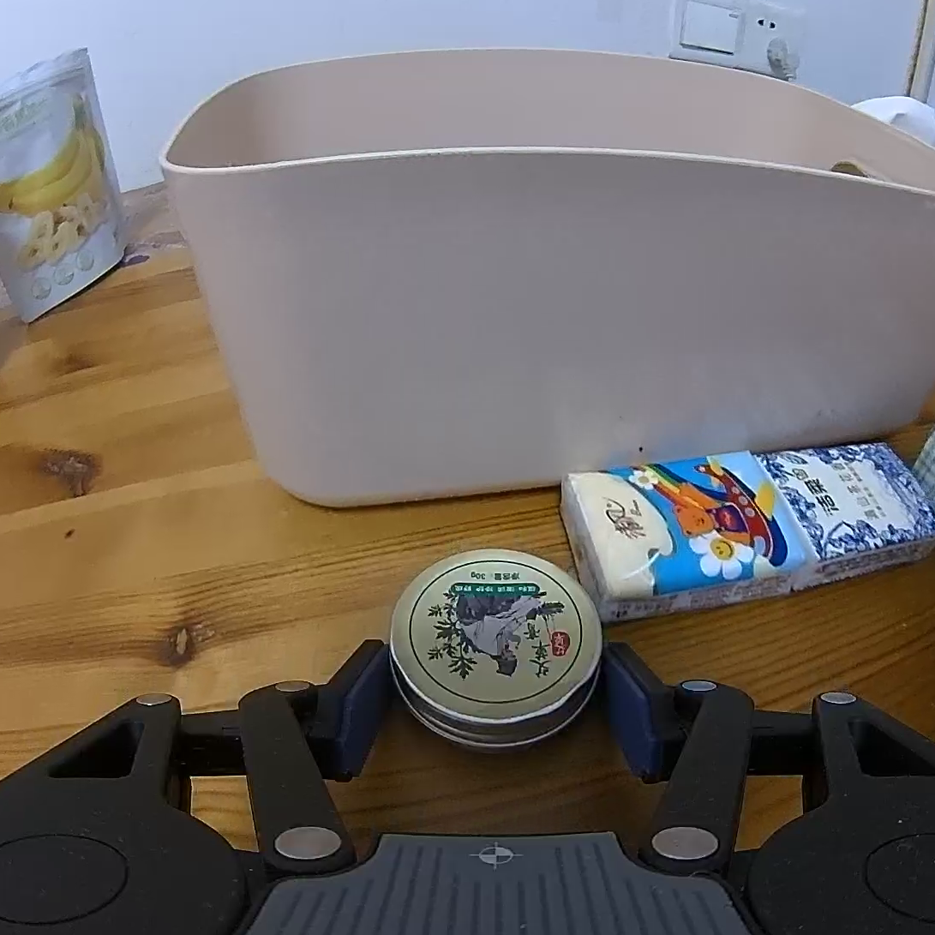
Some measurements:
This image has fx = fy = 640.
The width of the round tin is 48 mm.
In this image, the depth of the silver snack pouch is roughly 258 mm.
